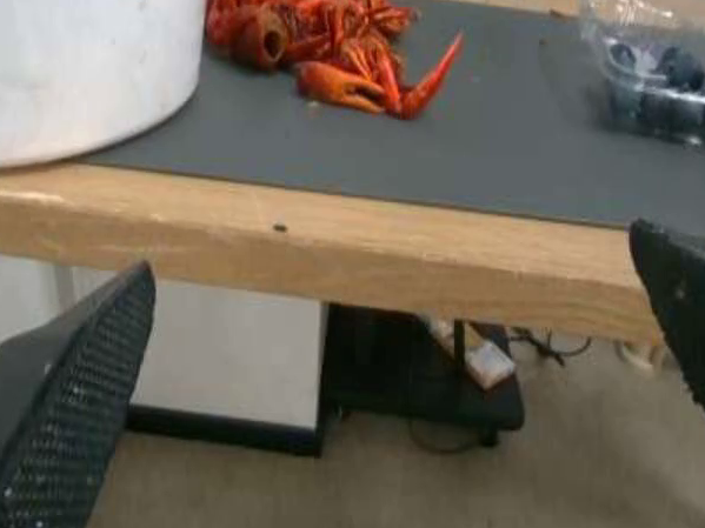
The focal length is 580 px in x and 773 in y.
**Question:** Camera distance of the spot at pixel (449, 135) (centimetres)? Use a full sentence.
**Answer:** In this image, the depth of the spot at pixel (449, 135) is roughly 31.7 cm.

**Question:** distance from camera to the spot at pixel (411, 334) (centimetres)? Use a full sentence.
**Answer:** The distance from the camera to the spot at pixel (411, 334) is 135.4 cm.

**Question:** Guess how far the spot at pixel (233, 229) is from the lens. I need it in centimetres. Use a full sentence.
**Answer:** The distance between the lens and the spot at pixel (233, 229) is 22.8 cm.

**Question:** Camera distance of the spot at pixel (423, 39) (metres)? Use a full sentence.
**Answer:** Looking through the camera, the spot at pixel (423, 39) is about 0.461 m away.

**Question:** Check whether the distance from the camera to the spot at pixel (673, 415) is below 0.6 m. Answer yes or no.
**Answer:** No.

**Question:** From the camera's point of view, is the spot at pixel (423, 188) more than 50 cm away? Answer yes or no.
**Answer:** No.

